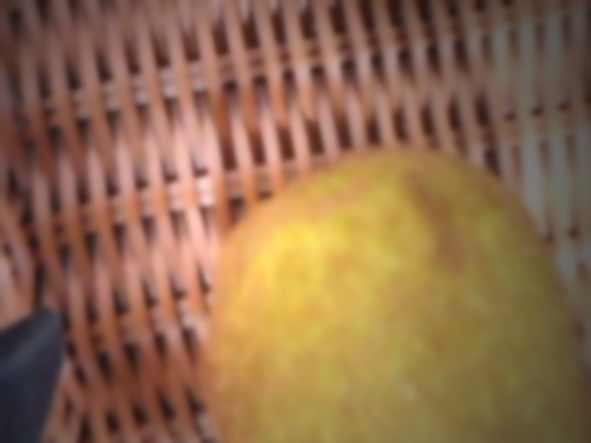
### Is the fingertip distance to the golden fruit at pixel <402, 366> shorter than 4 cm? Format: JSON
{"result": true}

